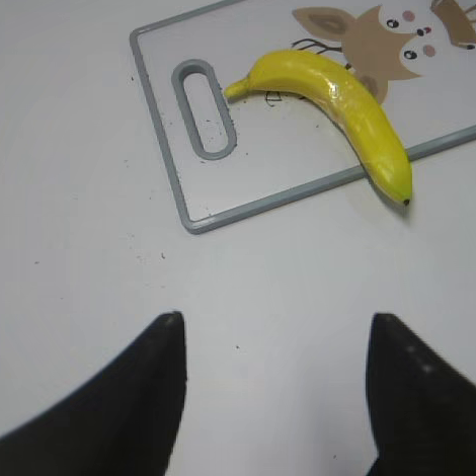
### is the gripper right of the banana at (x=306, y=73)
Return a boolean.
False

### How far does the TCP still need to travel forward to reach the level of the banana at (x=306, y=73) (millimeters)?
About 344 millimeters.

